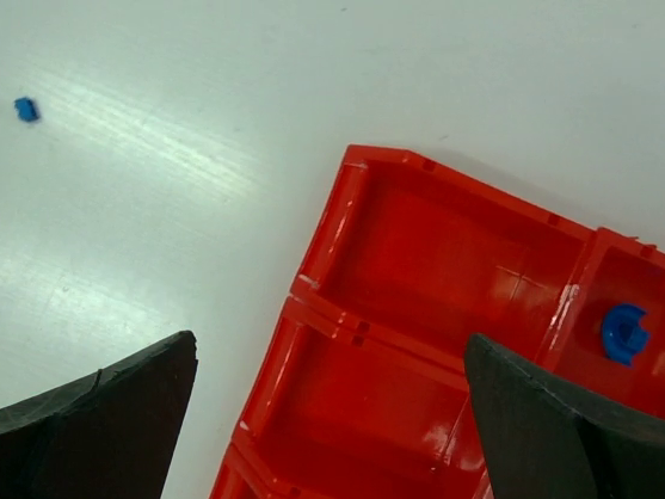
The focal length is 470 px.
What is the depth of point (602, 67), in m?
0.370
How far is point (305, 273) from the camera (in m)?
0.346
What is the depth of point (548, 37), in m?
0.367
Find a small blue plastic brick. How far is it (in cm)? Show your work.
Pixel: (623, 334)
Edges: (603, 322), (645, 343)
Size in pixels = sqrt((645 - 603)**2 + (343 - 322)**2) = 47 px
Actual size ~ 3.5 cm
Distance from the camera = focal length * actual size / size in pixels = 470 * 3.5 / 47 = 35.0 cm
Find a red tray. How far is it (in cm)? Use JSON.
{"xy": [355, 472], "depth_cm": 36.2}
